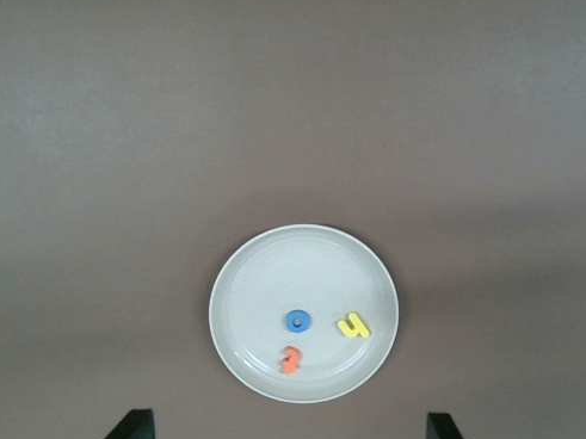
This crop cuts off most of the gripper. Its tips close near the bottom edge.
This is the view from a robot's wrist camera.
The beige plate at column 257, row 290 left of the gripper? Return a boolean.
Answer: True
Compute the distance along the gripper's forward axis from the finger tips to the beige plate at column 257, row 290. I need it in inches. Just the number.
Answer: 13.1
